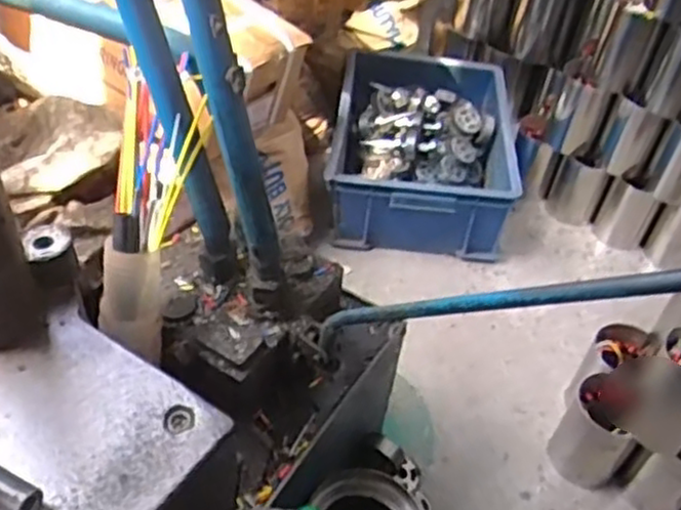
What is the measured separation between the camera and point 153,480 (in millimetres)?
432

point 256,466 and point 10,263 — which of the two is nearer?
point 10,263

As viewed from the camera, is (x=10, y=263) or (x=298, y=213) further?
(x=298, y=213)

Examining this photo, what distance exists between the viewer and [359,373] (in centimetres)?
71.4

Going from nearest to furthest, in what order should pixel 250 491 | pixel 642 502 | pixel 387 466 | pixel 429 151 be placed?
1. pixel 250 491
2. pixel 387 466
3. pixel 642 502
4. pixel 429 151

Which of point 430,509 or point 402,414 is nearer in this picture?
point 430,509

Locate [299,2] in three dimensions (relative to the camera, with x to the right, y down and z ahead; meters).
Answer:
(-0.062, -0.389, 1.118)

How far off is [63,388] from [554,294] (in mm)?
312

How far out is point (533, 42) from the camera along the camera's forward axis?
1327mm

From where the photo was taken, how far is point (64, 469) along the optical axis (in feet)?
1.412

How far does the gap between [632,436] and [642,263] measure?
417 millimetres

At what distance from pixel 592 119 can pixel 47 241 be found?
0.906 m

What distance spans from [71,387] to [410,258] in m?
0.776

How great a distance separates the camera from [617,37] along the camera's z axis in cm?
107.1

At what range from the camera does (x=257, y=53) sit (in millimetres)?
953

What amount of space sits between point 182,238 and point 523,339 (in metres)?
0.594

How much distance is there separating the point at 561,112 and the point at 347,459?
2.281 ft

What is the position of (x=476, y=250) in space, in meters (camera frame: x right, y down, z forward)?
(0.218, -0.007, 1.166)

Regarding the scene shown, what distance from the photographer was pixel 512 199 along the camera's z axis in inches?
43.20

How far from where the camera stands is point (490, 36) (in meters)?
1.375

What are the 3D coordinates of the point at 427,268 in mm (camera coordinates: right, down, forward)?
(140, 22, 1175)

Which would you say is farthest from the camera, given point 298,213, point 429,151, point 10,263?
point 429,151

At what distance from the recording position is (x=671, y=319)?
2.997 feet
